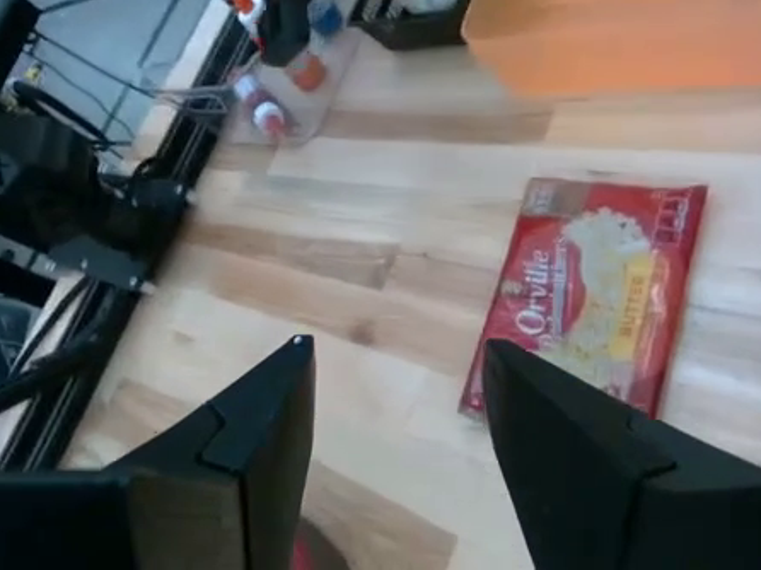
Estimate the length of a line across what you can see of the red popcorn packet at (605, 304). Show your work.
Physical span ~ 10.1 cm
Endpoints: (501, 279), (678, 322)
Span in pixels = sqrt((678 - 501)**2 + (322 - 279)**2) = 182 px
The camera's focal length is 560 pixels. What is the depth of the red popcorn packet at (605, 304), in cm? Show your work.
Distance from the camera = focal length * physical span / span in pixels = 560 * 10.1 / 182 = 31.1 cm
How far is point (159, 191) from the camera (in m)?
0.60
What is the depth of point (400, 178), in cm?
45.7
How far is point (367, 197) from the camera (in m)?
0.47
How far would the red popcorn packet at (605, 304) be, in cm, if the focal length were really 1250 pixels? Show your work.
Distance from the camera = focal length * physical span / span in pixels = 1250 * 10.1 / 182 = 69.4 cm
